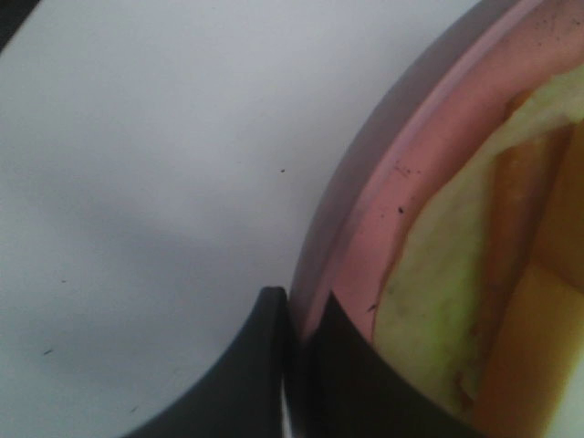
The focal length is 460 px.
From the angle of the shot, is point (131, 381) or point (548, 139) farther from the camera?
point (131, 381)

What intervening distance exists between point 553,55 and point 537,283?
54mm

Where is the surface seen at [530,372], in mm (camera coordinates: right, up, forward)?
(56, -40, 108)

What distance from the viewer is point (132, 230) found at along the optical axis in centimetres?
20.7

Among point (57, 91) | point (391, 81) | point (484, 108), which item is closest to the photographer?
point (484, 108)

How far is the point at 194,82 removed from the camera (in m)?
0.19

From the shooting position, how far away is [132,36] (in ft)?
0.60

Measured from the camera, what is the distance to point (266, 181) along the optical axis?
0.706 feet

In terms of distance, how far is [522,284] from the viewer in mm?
115

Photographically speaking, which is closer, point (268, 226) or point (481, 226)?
point (481, 226)

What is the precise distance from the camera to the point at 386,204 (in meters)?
0.11

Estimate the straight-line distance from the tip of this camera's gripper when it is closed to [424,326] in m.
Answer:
0.04

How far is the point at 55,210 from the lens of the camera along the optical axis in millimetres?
196

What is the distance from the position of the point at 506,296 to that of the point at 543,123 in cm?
4.5

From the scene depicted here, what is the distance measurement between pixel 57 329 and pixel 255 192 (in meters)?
0.11

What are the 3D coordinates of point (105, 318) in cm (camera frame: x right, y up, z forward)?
(-8.8, -5.5, 21.6)

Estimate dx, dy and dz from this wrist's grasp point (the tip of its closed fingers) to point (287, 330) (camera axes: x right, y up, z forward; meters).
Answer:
(-0.001, 0.002, -0.017)

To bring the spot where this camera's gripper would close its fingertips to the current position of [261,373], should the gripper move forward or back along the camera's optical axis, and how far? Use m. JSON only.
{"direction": "back", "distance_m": 0.044}

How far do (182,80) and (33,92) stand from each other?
0.188ft

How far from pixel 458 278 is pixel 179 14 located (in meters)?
0.14

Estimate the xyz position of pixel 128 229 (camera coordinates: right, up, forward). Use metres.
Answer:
(-0.074, -0.013, 0.206)

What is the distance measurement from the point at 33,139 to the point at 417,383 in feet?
0.55

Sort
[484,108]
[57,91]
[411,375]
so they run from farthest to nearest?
[57,91], [411,375], [484,108]

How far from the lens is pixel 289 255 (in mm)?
231

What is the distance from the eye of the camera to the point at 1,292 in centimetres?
20.0

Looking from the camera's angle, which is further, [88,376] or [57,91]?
[88,376]

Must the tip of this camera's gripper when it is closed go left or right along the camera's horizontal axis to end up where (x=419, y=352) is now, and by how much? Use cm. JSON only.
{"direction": "right", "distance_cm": 3.5}
